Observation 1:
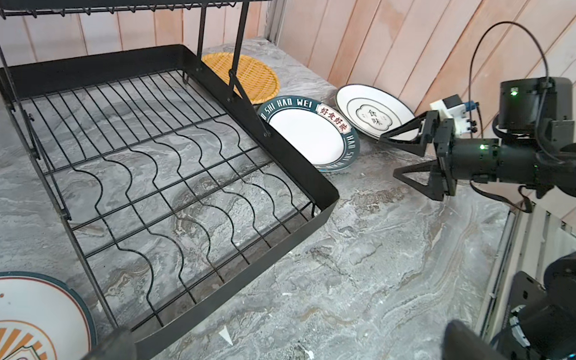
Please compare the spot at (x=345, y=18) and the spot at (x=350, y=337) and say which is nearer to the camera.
The spot at (x=350, y=337).

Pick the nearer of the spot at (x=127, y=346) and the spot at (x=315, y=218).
The spot at (x=127, y=346).

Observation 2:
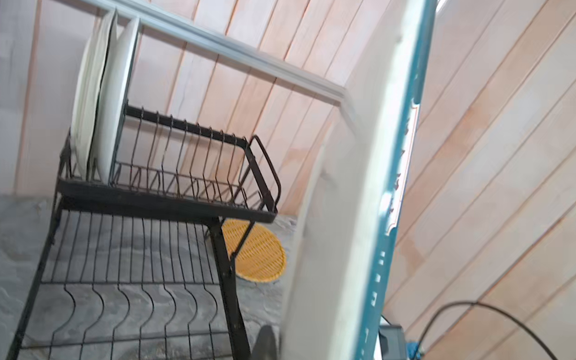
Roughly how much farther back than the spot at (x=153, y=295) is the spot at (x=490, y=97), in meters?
0.083 m.

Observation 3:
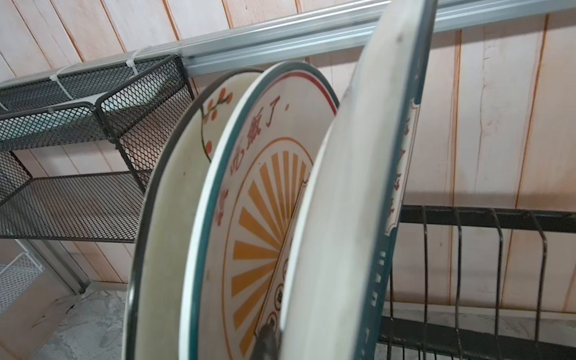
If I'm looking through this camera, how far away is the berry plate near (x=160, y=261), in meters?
0.095 m.

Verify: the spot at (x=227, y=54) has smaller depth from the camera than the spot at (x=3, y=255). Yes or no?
Yes.

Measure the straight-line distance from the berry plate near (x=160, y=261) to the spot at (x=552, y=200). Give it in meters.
0.412 m.

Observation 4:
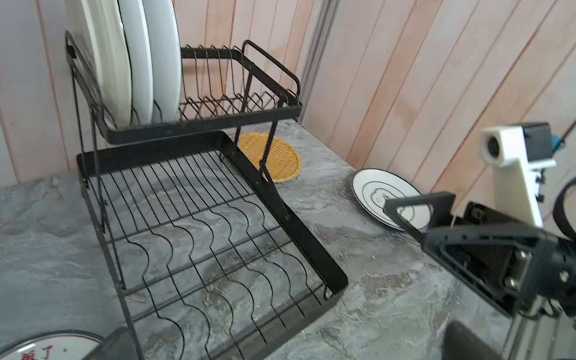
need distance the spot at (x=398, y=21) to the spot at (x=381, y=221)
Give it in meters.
0.447 m.

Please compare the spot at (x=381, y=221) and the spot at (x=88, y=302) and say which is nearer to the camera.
The spot at (x=88, y=302).

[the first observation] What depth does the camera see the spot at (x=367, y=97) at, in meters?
0.737 m.

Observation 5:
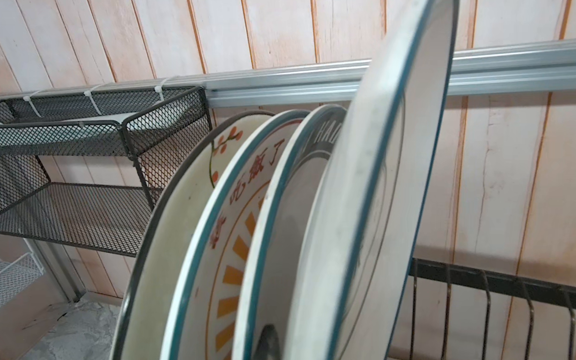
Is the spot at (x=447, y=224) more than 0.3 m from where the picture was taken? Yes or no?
Yes.

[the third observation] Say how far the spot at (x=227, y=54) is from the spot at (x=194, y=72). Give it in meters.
0.040 m.

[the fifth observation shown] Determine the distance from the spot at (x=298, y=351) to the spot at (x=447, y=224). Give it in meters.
0.344 m.

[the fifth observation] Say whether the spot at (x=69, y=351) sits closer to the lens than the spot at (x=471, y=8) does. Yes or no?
No.

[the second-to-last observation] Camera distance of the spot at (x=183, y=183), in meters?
0.625 m.

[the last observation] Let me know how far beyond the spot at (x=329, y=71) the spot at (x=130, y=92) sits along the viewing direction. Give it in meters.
0.070 m.

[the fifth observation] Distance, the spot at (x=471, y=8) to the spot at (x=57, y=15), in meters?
0.483 m.

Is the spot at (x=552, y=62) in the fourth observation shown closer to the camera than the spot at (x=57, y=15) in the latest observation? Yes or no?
No.

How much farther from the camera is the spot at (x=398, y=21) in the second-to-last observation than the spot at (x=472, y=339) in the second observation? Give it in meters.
0.116 m.

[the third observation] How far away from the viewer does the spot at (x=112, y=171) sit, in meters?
0.482 m.

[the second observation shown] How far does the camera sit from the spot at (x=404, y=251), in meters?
0.742 m.

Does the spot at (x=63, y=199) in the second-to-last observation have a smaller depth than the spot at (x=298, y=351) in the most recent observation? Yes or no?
No.

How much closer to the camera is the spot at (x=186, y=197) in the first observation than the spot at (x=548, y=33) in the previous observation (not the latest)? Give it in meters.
0.120 m.

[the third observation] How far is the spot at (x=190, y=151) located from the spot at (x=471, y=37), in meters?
0.283 m.

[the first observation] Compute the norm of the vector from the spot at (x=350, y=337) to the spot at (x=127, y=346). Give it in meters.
0.330 m.

